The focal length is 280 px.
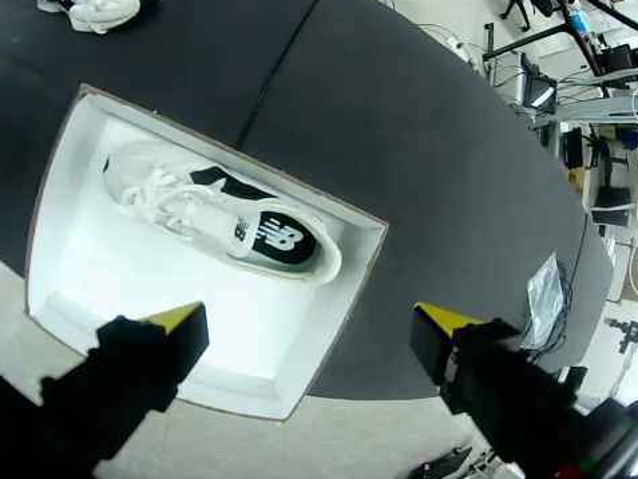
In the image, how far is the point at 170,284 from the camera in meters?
0.338

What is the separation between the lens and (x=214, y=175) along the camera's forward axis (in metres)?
0.284

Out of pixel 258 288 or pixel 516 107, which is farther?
pixel 516 107

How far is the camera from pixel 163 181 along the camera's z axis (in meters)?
0.247

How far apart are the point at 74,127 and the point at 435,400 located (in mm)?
2375

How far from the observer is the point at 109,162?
0.246 metres

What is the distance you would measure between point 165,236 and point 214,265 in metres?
0.077

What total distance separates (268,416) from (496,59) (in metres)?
2.051

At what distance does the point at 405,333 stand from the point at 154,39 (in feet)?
2.076

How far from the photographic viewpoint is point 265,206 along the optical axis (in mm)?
277

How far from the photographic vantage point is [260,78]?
0.330 metres

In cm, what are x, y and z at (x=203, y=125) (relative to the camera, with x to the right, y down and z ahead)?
(-14.9, -14.5, 32.1)

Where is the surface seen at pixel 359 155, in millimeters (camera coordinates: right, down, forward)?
(59, -120, 394)

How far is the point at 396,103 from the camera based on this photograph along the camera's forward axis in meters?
0.398

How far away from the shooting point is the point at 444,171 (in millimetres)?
448

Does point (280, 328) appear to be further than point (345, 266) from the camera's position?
Yes

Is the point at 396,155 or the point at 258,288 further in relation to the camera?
the point at 396,155

